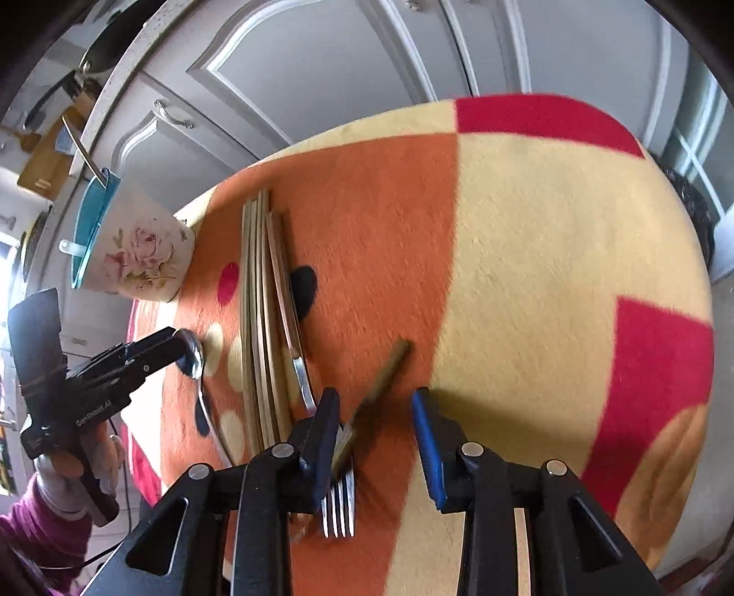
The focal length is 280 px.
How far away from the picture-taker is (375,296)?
5.68 inches

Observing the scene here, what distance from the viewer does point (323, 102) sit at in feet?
1.186

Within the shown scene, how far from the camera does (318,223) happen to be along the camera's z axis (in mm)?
172

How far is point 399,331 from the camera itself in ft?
0.442

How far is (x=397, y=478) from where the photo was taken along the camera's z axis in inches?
4.72

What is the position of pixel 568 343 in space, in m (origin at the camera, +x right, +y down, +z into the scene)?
(0.085, 0.008, 0.099)

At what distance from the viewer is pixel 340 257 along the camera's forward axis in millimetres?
159

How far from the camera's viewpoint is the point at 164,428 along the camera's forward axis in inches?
8.54

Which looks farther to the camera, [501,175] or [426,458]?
[501,175]

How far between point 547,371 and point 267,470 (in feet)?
0.365

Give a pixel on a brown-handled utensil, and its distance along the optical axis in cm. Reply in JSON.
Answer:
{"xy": [381, 383], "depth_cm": 13.2}

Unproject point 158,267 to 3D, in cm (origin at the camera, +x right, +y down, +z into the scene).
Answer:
(-20.2, -5.6, 21.1)

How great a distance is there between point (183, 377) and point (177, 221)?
0.162m

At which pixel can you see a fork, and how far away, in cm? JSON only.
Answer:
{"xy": [301, 372], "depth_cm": 14.8}

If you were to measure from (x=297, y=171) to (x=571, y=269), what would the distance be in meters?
0.201

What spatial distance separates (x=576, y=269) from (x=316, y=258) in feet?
0.469

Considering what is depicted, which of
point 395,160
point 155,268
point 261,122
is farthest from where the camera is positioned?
point 261,122

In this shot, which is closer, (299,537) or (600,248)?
(600,248)

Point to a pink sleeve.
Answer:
(47, 521)

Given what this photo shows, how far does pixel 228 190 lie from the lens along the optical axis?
24.3 centimetres
